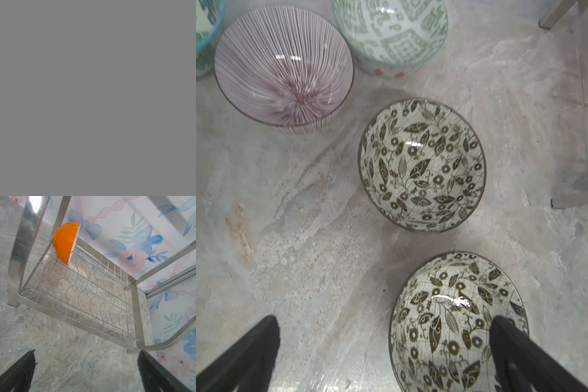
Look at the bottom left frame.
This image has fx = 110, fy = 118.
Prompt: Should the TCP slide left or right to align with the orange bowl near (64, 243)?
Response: left

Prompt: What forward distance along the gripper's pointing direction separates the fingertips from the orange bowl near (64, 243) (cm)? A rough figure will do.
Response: 25

